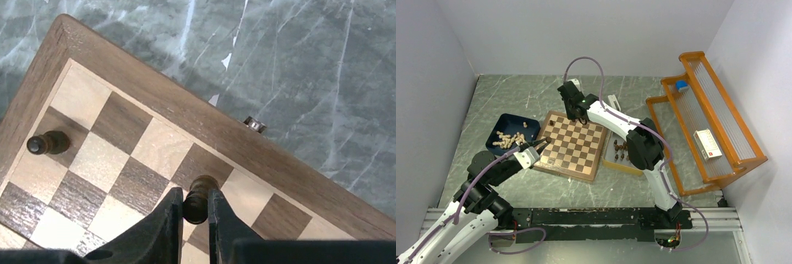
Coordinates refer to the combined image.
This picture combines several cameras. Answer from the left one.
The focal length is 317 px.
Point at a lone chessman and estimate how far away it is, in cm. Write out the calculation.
Position in the image: (47, 142)
Opposite edges: (26, 144), (70, 140)
Size in pixels = sqrt((70 - 26)^2 + (144 - 140)^2) = 44 px
Real size ≈ 2.8 cm
Depth = focal length * real size / size in pixels = 317 * 2.8 / 44 = 20.2 cm
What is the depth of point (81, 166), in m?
0.208
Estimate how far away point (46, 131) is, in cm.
20.6
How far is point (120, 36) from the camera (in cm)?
22.0
